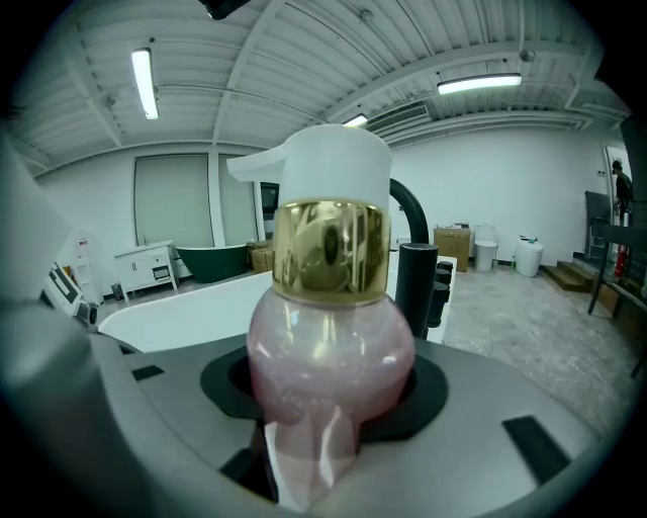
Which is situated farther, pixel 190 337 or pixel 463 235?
pixel 463 235

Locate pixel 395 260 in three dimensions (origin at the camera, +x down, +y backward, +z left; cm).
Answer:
(2.1, -83.1, -42.0)

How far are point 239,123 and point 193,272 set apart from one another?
2.61m

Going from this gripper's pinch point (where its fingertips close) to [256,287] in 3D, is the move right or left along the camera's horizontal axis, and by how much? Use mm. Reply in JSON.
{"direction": "left", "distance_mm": 270}

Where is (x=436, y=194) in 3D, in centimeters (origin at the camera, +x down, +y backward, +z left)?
(-114.4, -231.5, -208.2)

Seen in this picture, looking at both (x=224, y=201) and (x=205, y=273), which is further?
(x=224, y=201)

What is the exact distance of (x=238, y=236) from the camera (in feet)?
9.69

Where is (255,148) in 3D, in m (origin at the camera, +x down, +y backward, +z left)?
(-2.349, -2.728, 1.461)

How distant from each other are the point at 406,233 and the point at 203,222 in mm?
4074

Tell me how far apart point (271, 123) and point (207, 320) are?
10.474 feet

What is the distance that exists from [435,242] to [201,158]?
14.226 ft

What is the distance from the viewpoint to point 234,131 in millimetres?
2084

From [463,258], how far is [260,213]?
12.070ft

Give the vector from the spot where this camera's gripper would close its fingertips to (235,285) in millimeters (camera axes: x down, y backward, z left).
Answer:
(60, -438, 337)

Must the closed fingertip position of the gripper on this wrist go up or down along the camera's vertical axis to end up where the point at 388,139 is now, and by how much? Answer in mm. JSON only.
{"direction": "up", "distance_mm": 2284}

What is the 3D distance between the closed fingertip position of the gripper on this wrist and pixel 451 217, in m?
3.20

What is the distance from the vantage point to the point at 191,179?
7.110 feet

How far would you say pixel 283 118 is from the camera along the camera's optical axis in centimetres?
208.4

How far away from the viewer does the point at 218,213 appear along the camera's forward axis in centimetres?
252.5

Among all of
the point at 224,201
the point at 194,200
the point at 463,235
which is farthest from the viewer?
the point at 224,201

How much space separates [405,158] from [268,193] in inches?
121.82

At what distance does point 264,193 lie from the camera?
3.25 m

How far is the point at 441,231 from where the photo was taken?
1850 mm

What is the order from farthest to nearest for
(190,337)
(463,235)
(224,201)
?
(224,201) → (463,235) → (190,337)

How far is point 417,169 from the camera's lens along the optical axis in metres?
2.46

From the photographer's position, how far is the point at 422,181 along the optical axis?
245.4cm

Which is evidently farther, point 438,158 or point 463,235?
point 438,158
